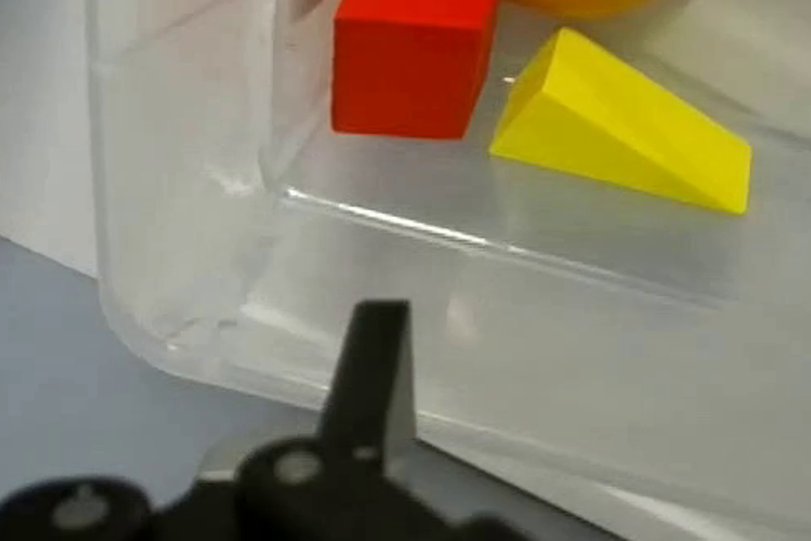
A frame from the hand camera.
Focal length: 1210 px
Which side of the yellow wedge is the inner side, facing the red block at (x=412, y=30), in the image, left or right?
left
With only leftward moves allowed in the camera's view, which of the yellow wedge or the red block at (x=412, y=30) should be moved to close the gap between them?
the yellow wedge
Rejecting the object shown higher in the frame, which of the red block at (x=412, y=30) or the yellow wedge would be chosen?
the yellow wedge
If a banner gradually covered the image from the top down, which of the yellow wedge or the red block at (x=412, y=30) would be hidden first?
the red block
